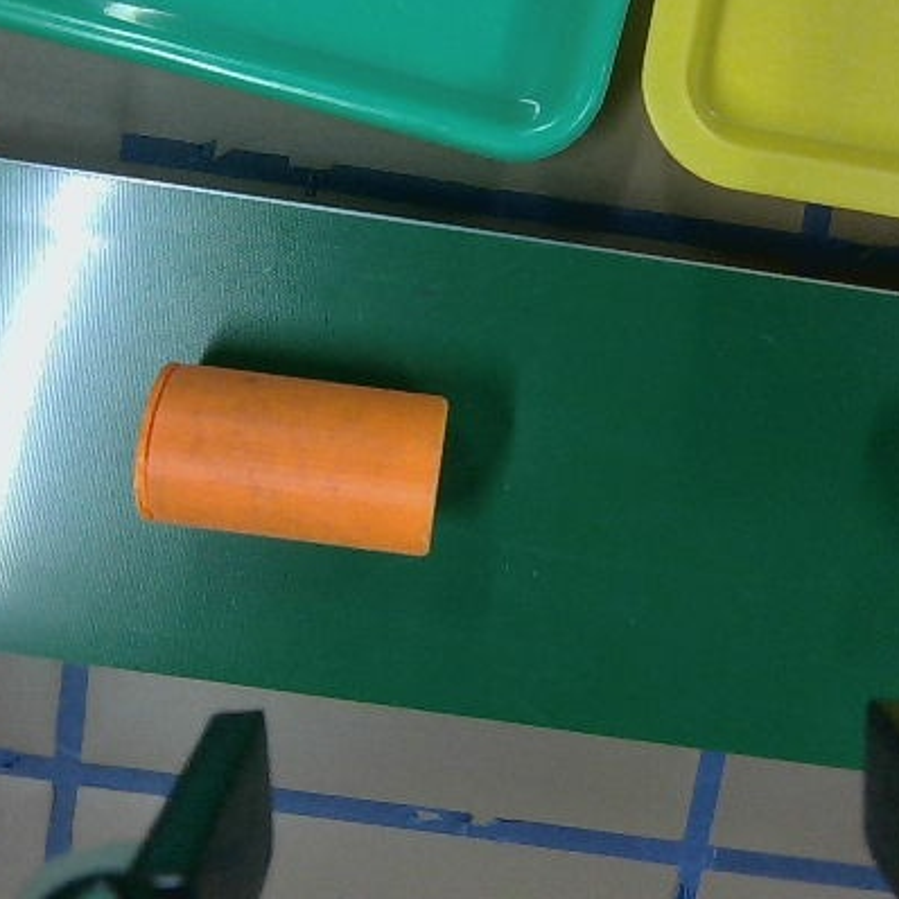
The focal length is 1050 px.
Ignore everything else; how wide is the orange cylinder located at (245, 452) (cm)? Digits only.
4.3

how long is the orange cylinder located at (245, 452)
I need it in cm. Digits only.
8.1

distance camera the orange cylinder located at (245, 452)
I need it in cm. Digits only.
28.5

